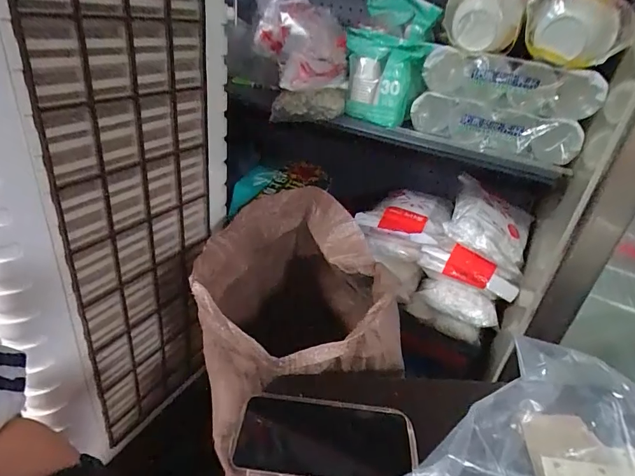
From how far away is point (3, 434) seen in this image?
0.270 metres

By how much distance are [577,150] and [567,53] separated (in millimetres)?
155

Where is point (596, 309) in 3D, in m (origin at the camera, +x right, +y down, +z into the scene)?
(0.644, 0.165, 0.923)

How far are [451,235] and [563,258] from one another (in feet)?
0.891

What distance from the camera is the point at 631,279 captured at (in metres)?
0.671

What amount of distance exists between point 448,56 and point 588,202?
0.340m

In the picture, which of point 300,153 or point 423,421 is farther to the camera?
point 300,153

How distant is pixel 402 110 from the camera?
750 mm

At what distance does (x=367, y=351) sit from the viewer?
0.472 metres

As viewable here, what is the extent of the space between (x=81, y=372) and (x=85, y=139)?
0.344 metres

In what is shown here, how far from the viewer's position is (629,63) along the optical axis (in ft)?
1.964

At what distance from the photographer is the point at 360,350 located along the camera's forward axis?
470 mm

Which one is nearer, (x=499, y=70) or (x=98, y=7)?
(x=98, y=7)

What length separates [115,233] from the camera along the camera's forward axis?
0.568m

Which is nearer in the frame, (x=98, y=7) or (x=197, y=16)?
(x=98, y=7)

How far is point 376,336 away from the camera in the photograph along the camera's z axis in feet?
1.537

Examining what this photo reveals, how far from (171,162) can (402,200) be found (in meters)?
0.520

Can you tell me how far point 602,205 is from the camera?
47.4 centimetres

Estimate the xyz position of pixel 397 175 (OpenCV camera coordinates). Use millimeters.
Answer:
(209, -165, 1051)

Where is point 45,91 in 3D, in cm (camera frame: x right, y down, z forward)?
(-30.7, -16.6, 45.1)

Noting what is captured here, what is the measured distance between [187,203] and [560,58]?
636 mm

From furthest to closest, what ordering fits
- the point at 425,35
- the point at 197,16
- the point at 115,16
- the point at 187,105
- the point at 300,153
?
the point at 300,153
the point at 425,35
the point at 187,105
the point at 197,16
the point at 115,16

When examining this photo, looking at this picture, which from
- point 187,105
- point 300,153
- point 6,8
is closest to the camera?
point 6,8
